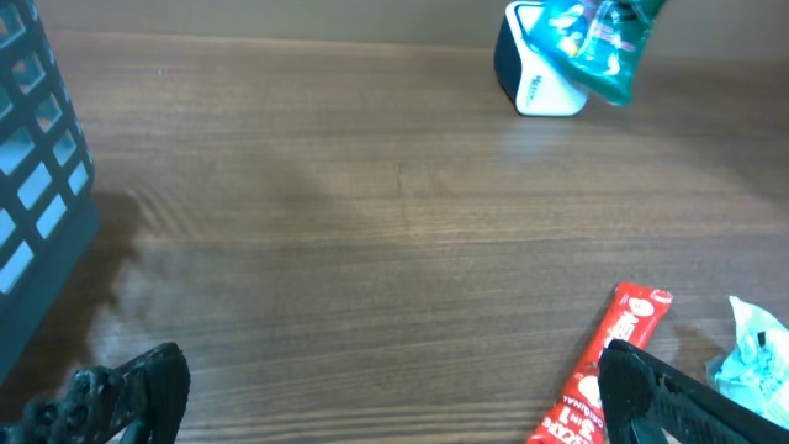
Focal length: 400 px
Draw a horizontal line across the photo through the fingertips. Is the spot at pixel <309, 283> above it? Yes
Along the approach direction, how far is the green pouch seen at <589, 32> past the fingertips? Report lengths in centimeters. 38.5 cm
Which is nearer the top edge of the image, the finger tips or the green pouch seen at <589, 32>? The green pouch seen at <589, 32>
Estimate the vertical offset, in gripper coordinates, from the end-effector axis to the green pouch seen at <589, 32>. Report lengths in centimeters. Up by 6.8 cm
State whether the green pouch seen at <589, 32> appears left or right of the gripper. Right
